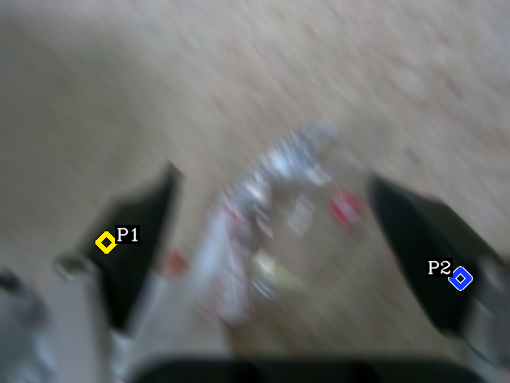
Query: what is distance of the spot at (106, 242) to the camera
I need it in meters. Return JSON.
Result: {"result_m": 0.08}
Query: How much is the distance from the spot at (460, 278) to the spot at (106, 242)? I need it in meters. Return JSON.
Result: {"result_m": 0.11}
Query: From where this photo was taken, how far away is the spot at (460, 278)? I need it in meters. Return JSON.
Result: {"result_m": 0.08}
